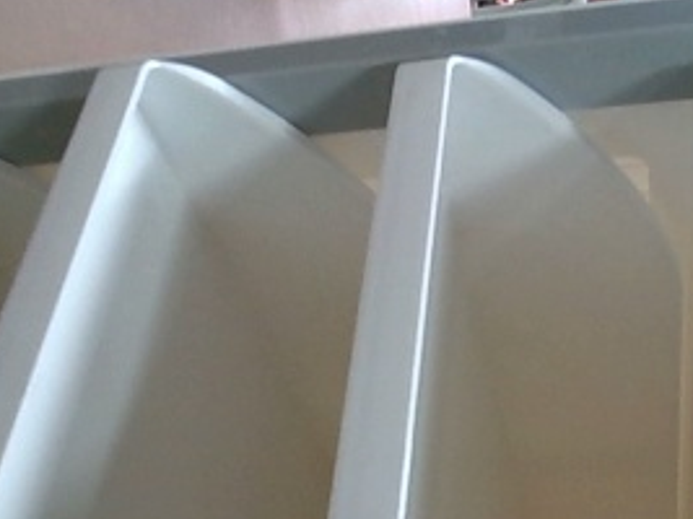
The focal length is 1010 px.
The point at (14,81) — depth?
258 mm
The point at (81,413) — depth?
190 mm
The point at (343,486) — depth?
162 mm
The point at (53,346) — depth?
186 mm
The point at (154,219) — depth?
224 mm
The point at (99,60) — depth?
396 mm
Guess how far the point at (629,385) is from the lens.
287 mm
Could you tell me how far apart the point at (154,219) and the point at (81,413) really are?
51 mm
